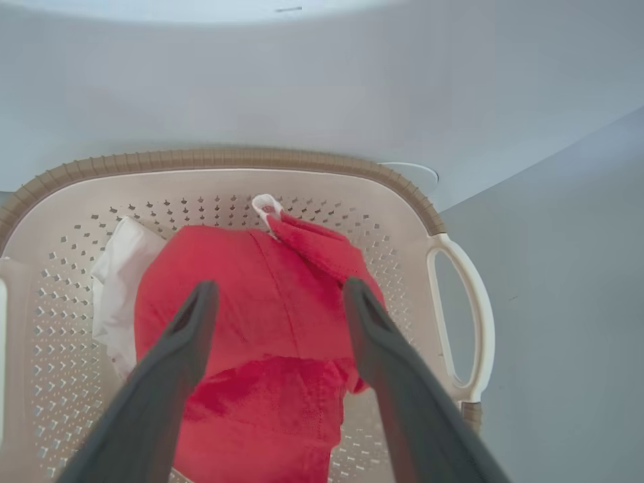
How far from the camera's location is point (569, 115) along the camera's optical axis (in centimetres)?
20.0

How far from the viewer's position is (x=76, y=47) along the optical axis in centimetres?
11.8

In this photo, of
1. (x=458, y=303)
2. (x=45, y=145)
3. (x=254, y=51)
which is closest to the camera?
(x=254, y=51)

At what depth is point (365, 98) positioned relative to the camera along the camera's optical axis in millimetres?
172

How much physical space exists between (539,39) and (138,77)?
0.174m

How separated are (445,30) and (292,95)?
7.1 centimetres

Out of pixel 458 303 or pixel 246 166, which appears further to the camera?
pixel 458 303

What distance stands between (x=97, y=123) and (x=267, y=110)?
3.86 inches

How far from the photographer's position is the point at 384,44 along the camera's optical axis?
0.137 metres

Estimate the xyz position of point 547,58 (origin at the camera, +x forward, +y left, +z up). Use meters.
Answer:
(0.152, -0.100, 0.081)

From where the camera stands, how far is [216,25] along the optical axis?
12.0 cm

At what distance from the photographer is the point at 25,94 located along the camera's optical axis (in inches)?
5.51

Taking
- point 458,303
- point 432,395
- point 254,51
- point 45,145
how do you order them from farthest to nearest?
point 458,303 → point 45,145 → point 254,51 → point 432,395

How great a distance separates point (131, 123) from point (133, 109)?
16mm

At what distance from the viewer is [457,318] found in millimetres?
405

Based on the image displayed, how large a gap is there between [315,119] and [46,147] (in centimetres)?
17.5

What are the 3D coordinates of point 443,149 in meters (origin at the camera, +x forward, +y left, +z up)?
(0.236, -0.083, 0.063)

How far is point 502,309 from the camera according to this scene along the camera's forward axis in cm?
44.5

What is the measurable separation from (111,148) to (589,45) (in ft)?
0.847

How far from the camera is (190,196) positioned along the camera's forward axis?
0.220 metres

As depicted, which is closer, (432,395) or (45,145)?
(432,395)

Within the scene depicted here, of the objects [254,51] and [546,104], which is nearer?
[254,51]

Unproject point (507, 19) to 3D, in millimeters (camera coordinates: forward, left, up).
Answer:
(129, -71, 85)
